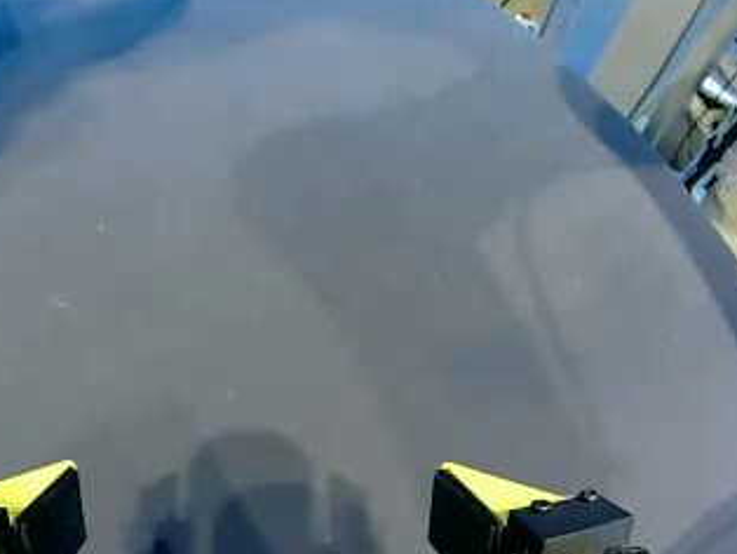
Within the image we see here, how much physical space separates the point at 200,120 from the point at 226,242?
0.12 m

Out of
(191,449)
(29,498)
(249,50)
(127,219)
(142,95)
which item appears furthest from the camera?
(249,50)

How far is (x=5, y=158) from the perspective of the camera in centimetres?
31.5

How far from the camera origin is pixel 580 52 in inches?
29.34

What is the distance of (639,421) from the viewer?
1.030 ft

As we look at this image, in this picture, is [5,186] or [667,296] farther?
[667,296]

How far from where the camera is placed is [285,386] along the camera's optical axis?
0.28 metres

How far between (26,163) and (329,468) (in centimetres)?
32.2

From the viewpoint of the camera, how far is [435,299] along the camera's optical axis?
325 millimetres

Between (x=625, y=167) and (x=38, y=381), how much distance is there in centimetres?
51.3

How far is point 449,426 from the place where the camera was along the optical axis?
0.29 metres

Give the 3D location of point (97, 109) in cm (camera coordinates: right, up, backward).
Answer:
(-21.9, 14.3, -35.1)

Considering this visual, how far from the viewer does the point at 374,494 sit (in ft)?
0.86

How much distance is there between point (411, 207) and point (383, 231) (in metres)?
0.03

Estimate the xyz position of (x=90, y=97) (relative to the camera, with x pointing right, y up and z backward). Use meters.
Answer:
(-0.231, 0.158, -0.356)

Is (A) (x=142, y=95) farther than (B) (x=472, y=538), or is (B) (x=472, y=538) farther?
(A) (x=142, y=95)

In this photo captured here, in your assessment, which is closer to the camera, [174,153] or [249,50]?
[174,153]

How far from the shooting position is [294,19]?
440 millimetres

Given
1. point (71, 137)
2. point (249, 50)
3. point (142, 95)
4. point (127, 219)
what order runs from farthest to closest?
point (249, 50) → point (142, 95) → point (71, 137) → point (127, 219)

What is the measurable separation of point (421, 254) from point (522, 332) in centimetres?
8.7

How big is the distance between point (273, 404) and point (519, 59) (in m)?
0.42

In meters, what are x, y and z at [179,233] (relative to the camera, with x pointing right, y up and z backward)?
(-0.125, 0.029, -0.312)

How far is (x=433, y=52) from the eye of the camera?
0.45 metres
